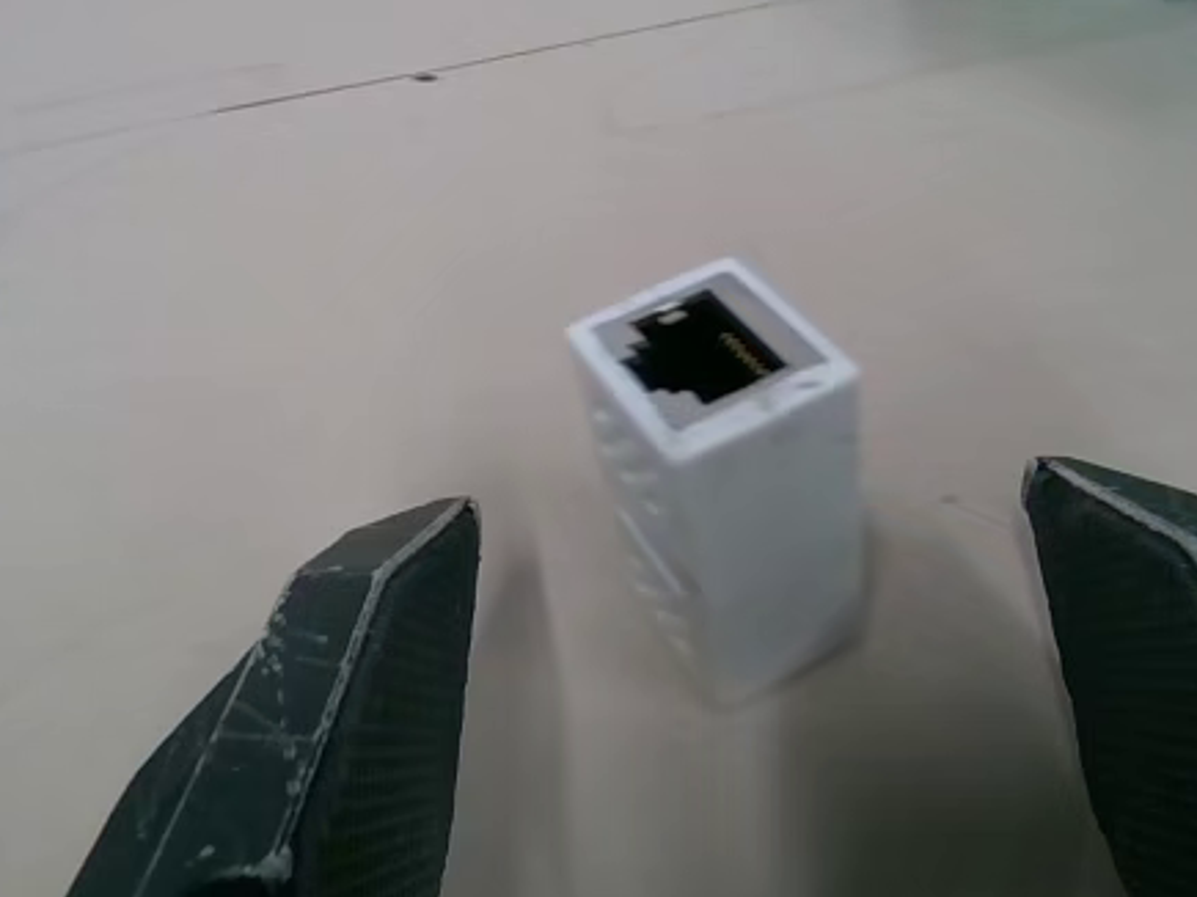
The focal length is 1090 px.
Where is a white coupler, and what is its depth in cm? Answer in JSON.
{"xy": [727, 474], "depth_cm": 8.7}
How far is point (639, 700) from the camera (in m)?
0.11
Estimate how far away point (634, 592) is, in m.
0.11
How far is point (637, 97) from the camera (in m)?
0.19
